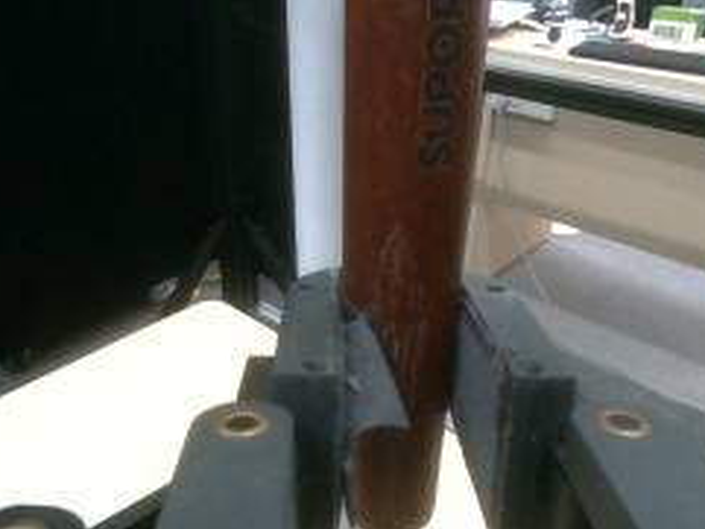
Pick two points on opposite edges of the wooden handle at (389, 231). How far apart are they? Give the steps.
Actual size ≈ 1.7 cm
Edge pixels: (343, 231), (463, 232)
Apparent size = √((463 - 343)² + (232 - 231)²) = 120 px
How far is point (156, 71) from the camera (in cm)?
136.9
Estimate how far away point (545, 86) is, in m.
1.026
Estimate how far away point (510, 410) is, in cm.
7.4
